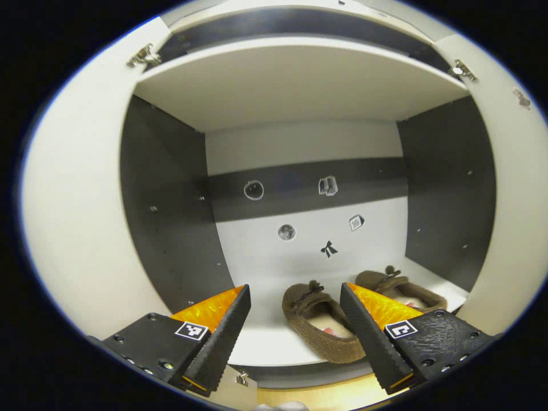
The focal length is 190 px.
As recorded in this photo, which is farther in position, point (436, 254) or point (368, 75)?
point (436, 254)

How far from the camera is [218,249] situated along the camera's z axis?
1.320 ft

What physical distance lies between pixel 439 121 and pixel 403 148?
168mm

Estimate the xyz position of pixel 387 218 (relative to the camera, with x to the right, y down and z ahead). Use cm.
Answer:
(30.2, 4.1, 42.0)

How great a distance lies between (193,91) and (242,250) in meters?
0.390

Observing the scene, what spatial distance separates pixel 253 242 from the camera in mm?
427

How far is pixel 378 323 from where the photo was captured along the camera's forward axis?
0.071m

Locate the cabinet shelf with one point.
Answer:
(273, 349)

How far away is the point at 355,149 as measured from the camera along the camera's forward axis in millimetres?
400

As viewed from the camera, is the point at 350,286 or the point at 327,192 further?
the point at 327,192

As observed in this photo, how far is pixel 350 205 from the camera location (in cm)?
41.7

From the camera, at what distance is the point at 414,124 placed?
1.011 ft

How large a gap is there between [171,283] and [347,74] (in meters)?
0.410

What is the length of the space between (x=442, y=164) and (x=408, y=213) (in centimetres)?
20.6

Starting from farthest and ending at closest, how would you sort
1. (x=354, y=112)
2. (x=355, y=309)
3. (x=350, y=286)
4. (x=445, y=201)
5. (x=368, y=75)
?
(x=354, y=112), (x=445, y=201), (x=368, y=75), (x=350, y=286), (x=355, y=309)

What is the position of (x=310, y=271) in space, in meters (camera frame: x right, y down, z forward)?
(0.089, 0.194, 0.435)

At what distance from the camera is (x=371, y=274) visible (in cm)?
30.7

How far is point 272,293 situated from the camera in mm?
402
